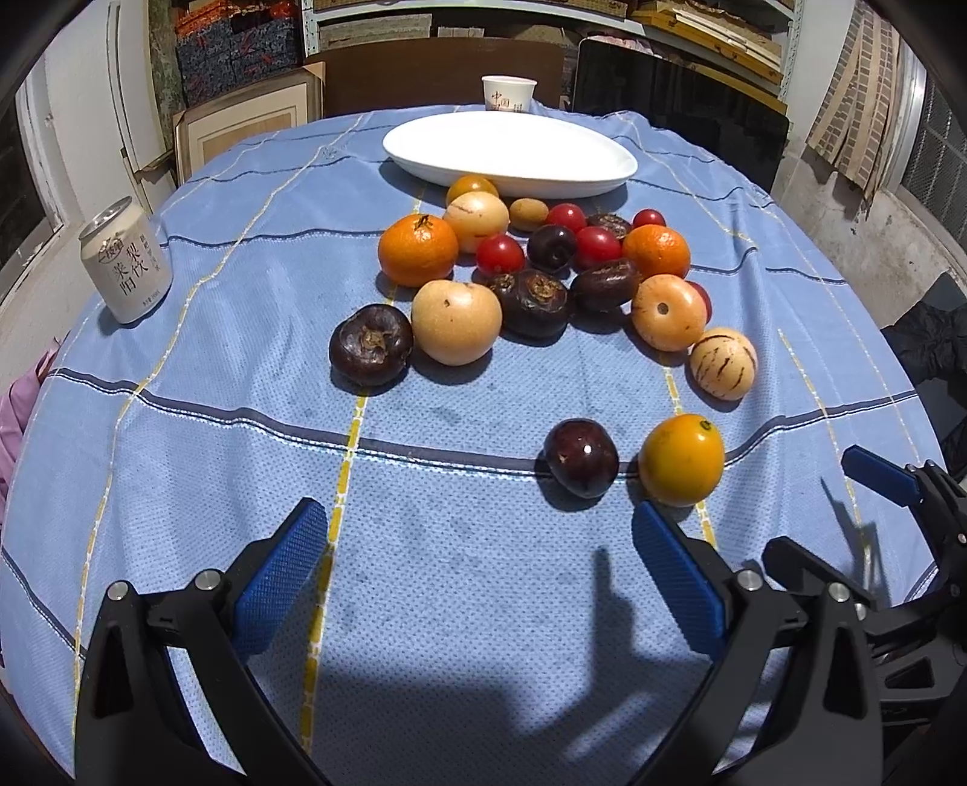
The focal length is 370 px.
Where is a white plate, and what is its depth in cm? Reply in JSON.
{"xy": [538, 156], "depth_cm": 34.4}
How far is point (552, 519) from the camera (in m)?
0.138
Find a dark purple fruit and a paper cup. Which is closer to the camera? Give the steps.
Dark purple fruit: at (579, 448), depth ~ 13.0 cm
Paper cup: at (505, 94), depth ~ 35.4 cm
Comparison: 13.0 < 35.4
Answer: dark purple fruit
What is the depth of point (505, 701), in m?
0.097
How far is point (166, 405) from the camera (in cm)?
15.5
